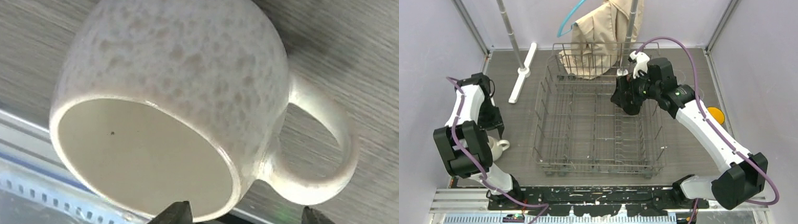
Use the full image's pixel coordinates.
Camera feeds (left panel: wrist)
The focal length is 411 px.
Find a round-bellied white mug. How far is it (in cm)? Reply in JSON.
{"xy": [178, 70], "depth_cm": 13.5}
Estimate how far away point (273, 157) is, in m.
0.163
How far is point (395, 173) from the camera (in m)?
0.263
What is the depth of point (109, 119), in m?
0.191
